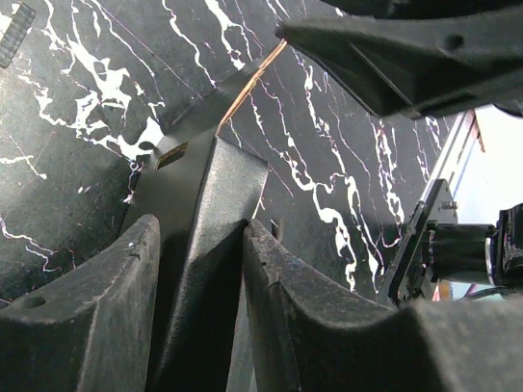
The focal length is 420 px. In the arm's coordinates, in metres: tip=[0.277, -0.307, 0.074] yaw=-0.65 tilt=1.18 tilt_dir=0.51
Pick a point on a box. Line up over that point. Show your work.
Box: pixel (209, 183)
Spot straight below the gripper: (198, 225)
Gap right in the image ≈ -0.006 m (measured in the arm's xy plane; from this camera angle, the point appears right of the landing spot)
Gap up in the image ≈ 0.013 m
Image right, in the arm's axes = (cos(yaw), sin(yaw)) = (cos(-0.65), sin(-0.65)) = (0.796, -0.605)
Image up, in the arm's axes = (-sin(yaw), cos(yaw)) = (0.605, 0.796)
Move = gap right · image right + gap up · image up = -0.006 · (0.796, -0.605) + 0.013 · (0.605, 0.796) = (0.003, 0.014) m
New position = tip + move = (0.277, -0.307) + (0.003, 0.014) = (0.280, -0.293) m
Length of the move = √(0.003² + 0.014²) = 0.014 m
Lined up before the move (within 0.02 m)? 0.014 < 0.02, so yes
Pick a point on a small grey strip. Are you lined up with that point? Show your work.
Small grey strip: pixel (12, 36)
Spot straight below the gripper: (198, 225)
Gap right in the image ≈ -0.049 m
Gap up in the image ≈ 0.077 m
Image right, in the arm's axes = (cos(yaw), sin(yaw)) = (cos(-0.65), sin(-0.65)) = (0.796, -0.605)
Image up, in the arm's axes = (-sin(yaw), cos(yaw)) = (0.605, 0.796)
Move = gap right · image right + gap up · image up = -0.049 · (0.796, -0.605) + 0.077 · (0.605, 0.796) = (0.008, 0.091) m
New position = tip + move = (0.277, -0.307) + (0.008, 0.091) = (0.285, -0.216) m
Length of the move = √(0.008² + 0.091²) = 0.091 m
Lined up (within 0.02 m)? 0.091 ≥ 0.02, so no
